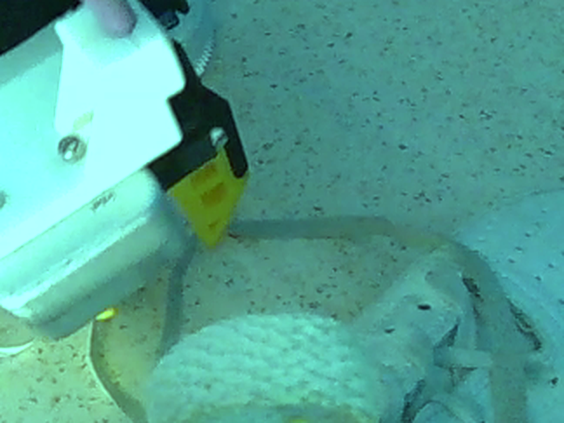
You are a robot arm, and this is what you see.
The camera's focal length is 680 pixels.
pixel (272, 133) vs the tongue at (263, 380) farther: Pixel (272, 133).
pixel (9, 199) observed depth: 141 mm.
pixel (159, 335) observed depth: 274 mm.
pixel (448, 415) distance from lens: 172 mm.
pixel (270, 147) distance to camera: 324 mm.
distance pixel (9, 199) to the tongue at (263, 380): 94 mm.
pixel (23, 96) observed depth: 152 mm.
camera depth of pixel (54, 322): 149 mm.
